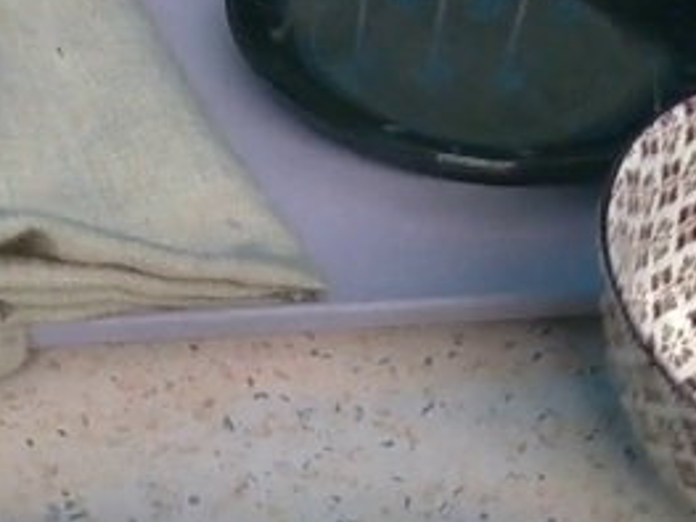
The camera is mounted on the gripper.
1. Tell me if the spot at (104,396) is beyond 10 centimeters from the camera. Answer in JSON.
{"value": true}
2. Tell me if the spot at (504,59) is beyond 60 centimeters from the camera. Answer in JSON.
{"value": false}
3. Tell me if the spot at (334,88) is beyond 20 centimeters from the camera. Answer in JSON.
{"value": true}
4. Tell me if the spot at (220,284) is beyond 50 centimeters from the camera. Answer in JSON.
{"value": false}
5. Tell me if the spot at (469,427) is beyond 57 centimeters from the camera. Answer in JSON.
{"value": false}
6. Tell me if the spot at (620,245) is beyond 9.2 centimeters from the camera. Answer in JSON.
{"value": true}
